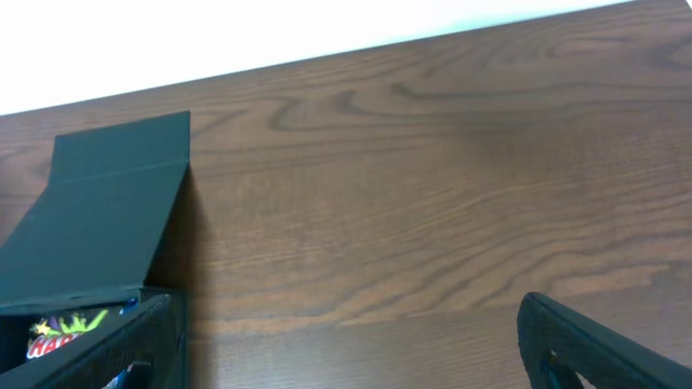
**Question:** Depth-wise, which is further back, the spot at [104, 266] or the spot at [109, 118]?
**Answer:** Between the spot at [104, 266] and the spot at [109, 118], the greater distance from the camera belongs to the spot at [109, 118].

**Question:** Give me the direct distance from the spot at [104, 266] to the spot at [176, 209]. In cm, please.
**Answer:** The spot at [104, 266] and the spot at [176, 209] are 10.7 centimetres apart.

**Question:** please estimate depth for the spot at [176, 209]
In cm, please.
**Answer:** Measured from the camera, the spot at [176, 209] is 43.9 centimetres away.

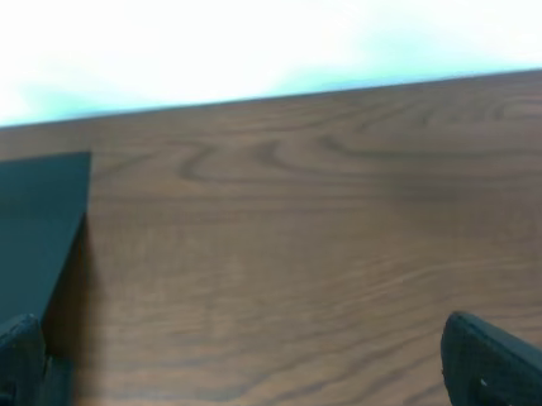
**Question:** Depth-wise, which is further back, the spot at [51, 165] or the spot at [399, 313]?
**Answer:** Between the spot at [51, 165] and the spot at [399, 313], the greater distance from the camera belongs to the spot at [51, 165].

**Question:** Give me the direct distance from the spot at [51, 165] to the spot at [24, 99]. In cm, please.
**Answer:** The spot at [51, 165] and the spot at [24, 99] are 9.2 centimetres apart.

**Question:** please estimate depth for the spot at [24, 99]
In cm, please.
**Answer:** Measured from the camera, the spot at [24, 99] is 48.7 centimetres away.

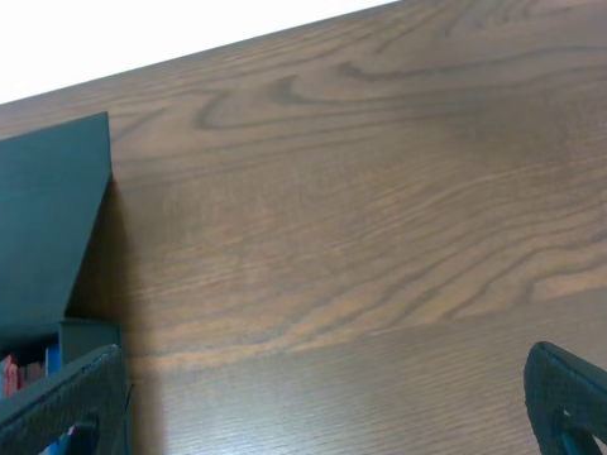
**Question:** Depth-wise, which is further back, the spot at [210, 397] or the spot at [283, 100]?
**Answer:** Between the spot at [210, 397] and the spot at [283, 100], the greater distance from the camera belongs to the spot at [283, 100].

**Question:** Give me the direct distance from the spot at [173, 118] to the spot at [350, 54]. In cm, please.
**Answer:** The spot at [173, 118] and the spot at [350, 54] are 20.8 centimetres apart.

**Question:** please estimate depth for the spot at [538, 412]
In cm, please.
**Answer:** Measured from the camera, the spot at [538, 412] is 8.5 centimetres away.

